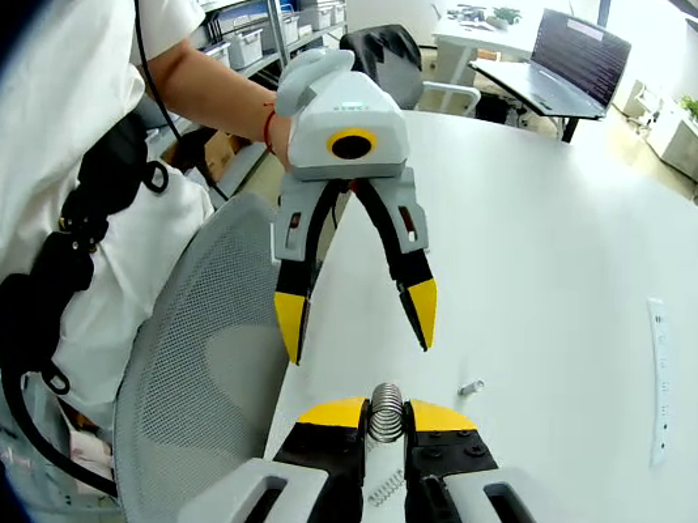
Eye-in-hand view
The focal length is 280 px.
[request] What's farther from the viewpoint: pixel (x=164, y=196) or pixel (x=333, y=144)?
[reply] Pixel (x=164, y=196).
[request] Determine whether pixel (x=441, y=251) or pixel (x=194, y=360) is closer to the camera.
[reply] Pixel (x=194, y=360).
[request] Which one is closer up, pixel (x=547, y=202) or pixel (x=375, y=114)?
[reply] Pixel (x=375, y=114).
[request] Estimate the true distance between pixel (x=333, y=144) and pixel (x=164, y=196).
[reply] 197mm.
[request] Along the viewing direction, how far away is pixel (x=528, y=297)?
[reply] 320mm.
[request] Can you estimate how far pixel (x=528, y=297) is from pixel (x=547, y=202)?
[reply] 214mm.
